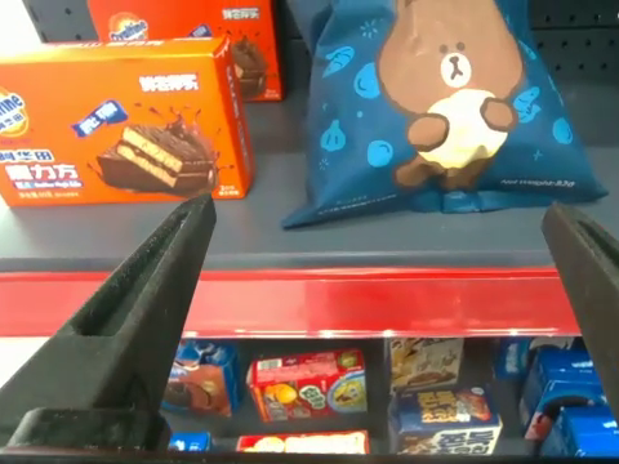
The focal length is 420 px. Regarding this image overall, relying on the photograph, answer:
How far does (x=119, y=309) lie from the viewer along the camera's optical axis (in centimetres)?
8.9

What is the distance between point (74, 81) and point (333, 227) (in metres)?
0.18

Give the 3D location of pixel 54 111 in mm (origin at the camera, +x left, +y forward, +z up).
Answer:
(166, 291, 79)

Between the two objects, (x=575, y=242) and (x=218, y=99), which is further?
(x=218, y=99)

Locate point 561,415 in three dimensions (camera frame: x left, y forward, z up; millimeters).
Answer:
(-287, 451, -209)

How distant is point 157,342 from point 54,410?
0.03 meters

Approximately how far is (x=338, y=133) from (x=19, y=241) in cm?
23.2

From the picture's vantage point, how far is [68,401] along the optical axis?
0.07m

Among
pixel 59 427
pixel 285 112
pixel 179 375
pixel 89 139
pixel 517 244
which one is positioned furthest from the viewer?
pixel 179 375

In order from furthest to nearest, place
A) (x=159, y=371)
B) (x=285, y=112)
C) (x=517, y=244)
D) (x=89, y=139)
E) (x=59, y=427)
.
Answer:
(x=285, y=112) > (x=89, y=139) > (x=517, y=244) > (x=159, y=371) > (x=59, y=427)

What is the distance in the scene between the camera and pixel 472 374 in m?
0.59

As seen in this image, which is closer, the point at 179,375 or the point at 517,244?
the point at 517,244

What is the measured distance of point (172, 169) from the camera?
0.31m

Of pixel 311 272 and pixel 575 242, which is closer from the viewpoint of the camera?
pixel 575 242

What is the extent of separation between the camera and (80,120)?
29.4 cm

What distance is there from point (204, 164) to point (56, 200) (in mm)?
127

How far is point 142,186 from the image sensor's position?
0.32 meters

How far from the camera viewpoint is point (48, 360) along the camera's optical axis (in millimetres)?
75

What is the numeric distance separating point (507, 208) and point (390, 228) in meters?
0.08

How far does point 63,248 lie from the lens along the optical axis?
29.7 cm

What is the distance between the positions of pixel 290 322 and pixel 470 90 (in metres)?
0.17

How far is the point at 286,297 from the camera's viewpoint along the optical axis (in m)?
0.26

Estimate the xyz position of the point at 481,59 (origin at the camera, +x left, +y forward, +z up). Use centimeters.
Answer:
(-9.4, 22.3, 9.4)
